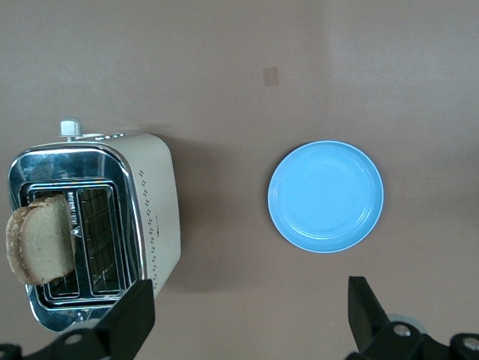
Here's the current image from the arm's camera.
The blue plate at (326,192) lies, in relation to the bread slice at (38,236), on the right side of it in the image.
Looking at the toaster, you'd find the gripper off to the right in this shot.
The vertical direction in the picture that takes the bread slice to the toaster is up.
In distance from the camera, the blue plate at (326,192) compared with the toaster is farther.
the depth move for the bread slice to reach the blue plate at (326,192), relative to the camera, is farther
